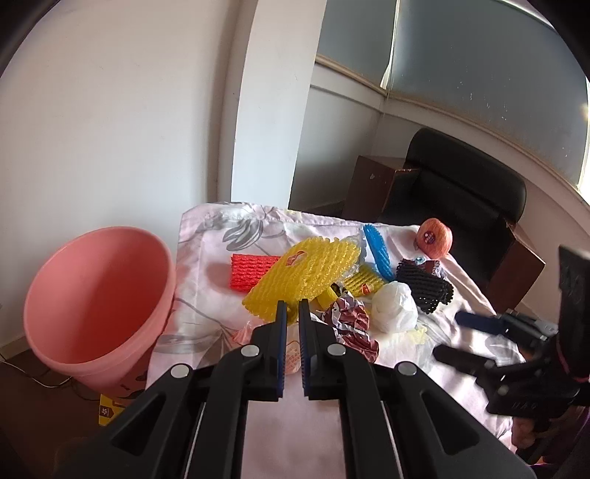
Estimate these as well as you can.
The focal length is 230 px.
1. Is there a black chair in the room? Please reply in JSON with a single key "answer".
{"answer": "yes"}
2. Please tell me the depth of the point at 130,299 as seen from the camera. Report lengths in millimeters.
302
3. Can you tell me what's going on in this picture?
A black gripper holds a yellow bubbly-textured piece of packaging over a cloth-covered surface scattered with colourful crumpled items, with a pink tub to the left and a black chair behind.
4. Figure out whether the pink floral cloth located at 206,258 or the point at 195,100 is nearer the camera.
pink floral cloth located at 206,258
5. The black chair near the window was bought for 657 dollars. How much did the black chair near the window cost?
The black chair near the window cost 657 dollars.
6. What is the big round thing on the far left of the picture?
A pink tub
